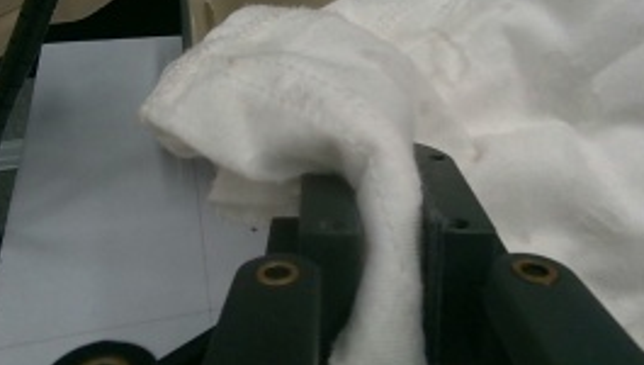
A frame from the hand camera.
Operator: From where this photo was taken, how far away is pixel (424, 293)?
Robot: 8.3 cm
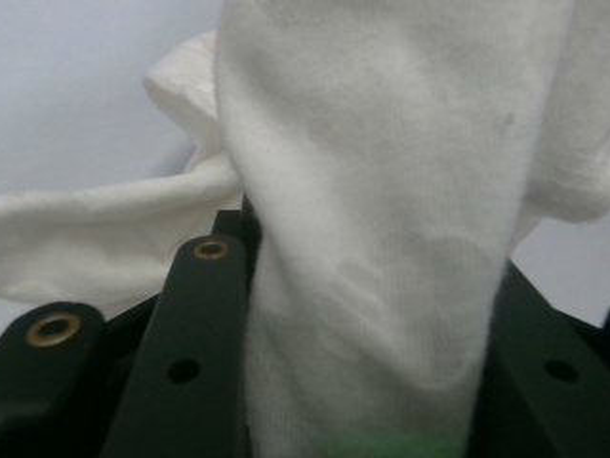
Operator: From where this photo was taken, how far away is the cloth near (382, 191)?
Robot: 6.3 cm
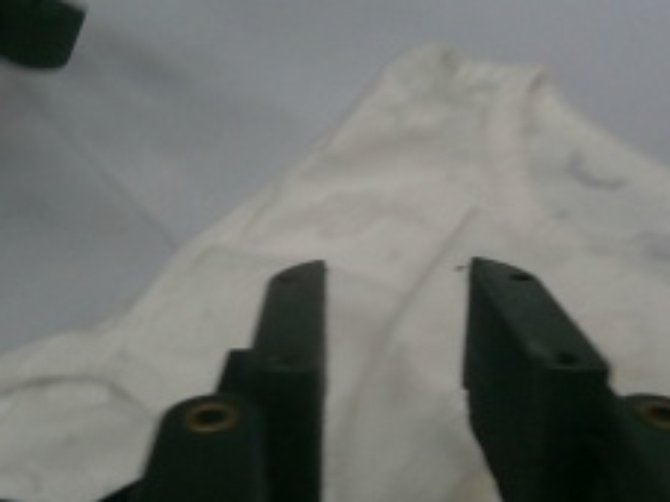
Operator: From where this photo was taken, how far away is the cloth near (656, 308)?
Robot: 16.1 cm
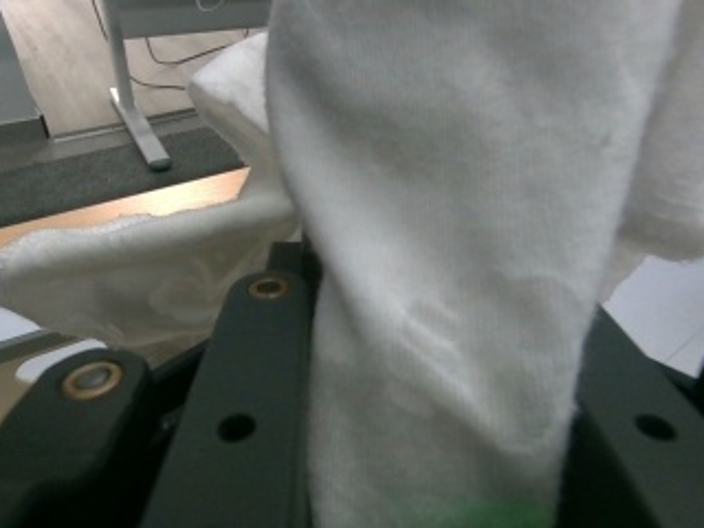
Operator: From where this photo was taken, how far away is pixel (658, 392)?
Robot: 6.1 cm
